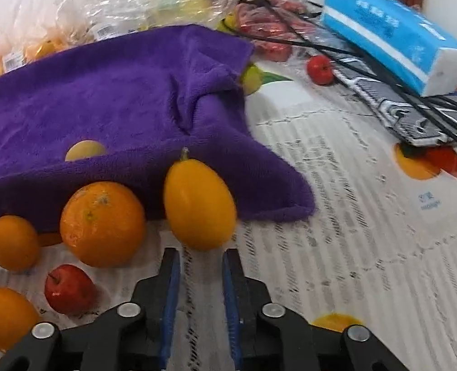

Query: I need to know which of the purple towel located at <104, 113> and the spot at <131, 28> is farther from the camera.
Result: Comparing the purple towel located at <104, 113> with the spot at <131, 28>, the object at greater depth is the spot at <131, 28>.
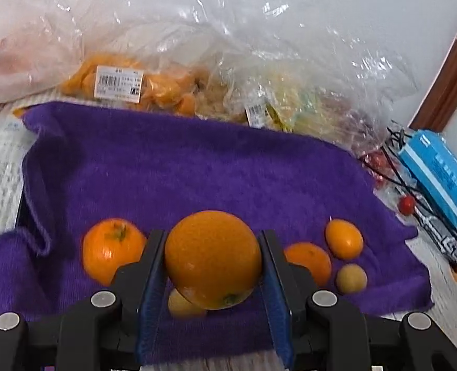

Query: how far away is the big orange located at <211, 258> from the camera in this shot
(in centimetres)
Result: The range from the camera to the big orange located at <211, 258> is 9.7 centimetres.
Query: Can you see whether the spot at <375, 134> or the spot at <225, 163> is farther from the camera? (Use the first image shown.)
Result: Looking at the spot at <375, 134> and the spot at <225, 163>, the one further back is the spot at <375, 134>.
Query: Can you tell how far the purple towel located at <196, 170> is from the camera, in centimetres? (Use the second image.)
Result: From the lens, the purple towel located at <196, 170> is about 31.2 centimetres away.
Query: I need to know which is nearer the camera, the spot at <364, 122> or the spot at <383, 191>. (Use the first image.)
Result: Comparing how far the spot at <364, 122> and the spot at <383, 191> are from the camera, the nearer is the spot at <383, 191>.
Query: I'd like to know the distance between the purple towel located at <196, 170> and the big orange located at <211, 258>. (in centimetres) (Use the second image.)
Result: The real-world distance between the purple towel located at <196, 170> and the big orange located at <211, 258> is approximately 21.9 centimetres.
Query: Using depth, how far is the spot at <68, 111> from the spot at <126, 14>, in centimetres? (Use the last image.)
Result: Taking depth into account, the spot at <68, 111> and the spot at <126, 14> are 11.0 centimetres apart.
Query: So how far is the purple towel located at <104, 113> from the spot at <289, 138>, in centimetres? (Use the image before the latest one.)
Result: The straight-line distance between the purple towel located at <104, 113> and the spot at <289, 138> is 14.9 centimetres.
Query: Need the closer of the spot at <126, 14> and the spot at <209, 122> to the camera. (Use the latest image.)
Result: The nearer to the camera, of the spot at <126, 14> and the spot at <209, 122>, is the spot at <126, 14>.
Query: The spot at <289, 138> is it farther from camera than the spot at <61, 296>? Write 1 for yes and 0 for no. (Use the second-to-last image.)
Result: 1
